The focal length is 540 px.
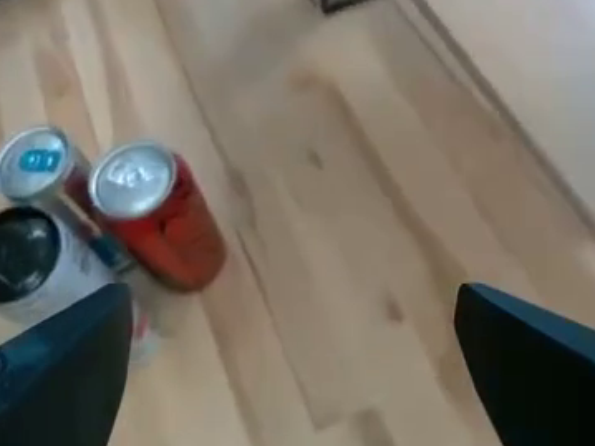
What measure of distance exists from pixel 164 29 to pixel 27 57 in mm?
150

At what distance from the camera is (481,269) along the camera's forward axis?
39.6 centimetres

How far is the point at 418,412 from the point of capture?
1.168 feet

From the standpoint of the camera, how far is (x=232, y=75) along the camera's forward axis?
503 millimetres

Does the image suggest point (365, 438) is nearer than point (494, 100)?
No

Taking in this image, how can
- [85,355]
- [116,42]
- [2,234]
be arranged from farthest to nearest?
[116,42] → [2,234] → [85,355]

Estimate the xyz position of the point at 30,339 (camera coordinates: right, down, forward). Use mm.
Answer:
(-39, 17, 76)

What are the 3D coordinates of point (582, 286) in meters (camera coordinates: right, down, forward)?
(0.195, 0.043, 0.384)

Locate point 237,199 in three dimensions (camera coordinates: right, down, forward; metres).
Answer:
(-0.050, -0.019, 0.441)

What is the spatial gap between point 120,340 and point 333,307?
1.004 ft

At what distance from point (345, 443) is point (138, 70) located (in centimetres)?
38.6

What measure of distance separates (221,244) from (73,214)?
11.3 cm

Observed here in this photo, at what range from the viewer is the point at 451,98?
0.47 metres

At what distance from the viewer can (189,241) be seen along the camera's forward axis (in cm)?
33.9

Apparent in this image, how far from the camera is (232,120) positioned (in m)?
0.48

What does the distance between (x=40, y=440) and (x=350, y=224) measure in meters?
0.36

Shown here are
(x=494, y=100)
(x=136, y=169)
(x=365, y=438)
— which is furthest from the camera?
(x=365, y=438)

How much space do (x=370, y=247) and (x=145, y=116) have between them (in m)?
0.24

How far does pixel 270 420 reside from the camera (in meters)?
0.36

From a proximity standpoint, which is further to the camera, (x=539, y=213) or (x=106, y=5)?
(x=106, y=5)

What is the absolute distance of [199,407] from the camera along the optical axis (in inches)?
14.54

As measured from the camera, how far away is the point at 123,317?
97 mm

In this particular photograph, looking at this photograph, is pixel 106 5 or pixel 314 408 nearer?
pixel 314 408
